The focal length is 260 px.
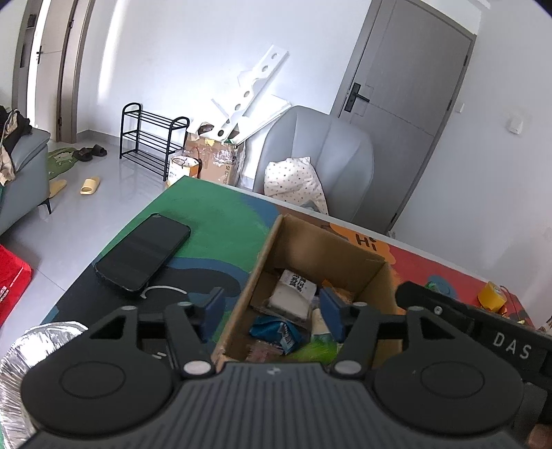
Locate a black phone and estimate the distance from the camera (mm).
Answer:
(144, 255), 320 mm

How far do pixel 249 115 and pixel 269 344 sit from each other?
6.025ft

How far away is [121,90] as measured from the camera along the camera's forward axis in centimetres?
185.0

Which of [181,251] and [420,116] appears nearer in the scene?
[181,251]

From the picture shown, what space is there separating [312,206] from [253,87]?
1.156m

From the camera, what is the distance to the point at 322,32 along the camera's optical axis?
141.7 cm

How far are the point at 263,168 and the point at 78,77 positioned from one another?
7.603 feet

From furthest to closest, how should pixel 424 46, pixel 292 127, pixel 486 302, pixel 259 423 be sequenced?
pixel 424 46 → pixel 292 127 → pixel 486 302 → pixel 259 423

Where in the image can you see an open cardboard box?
(276, 238)

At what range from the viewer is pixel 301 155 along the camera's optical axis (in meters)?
1.060

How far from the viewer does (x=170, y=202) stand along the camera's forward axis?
455 mm

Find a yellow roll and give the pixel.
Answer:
(491, 298)

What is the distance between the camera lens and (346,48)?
1453mm

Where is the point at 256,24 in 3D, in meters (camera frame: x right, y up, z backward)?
(-0.118, 1.535, -1.445)

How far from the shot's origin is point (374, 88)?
61.78 inches

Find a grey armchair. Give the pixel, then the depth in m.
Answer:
[321, 155], 1.071 m

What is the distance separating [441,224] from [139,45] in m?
2.778

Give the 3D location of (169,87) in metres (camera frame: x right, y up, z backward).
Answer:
(-0.870, 1.211, -1.797)

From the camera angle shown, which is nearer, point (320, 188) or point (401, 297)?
point (401, 297)

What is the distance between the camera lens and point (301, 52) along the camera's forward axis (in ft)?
5.008

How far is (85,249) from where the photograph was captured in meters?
1.149
